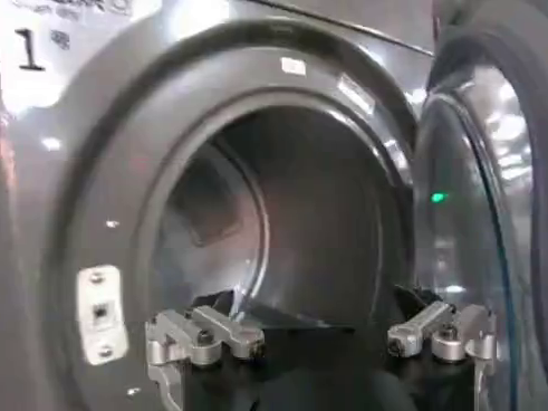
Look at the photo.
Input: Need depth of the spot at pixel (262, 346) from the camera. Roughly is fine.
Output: about 0.14 meters
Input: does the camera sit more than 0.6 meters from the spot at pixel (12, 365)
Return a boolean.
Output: false
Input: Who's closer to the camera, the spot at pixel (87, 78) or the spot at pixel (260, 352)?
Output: the spot at pixel (260, 352)
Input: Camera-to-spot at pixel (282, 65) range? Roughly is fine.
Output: about 0.43 meters
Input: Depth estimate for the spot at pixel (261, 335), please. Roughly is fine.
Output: about 0.14 meters
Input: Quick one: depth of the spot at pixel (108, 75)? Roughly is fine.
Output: about 0.31 meters
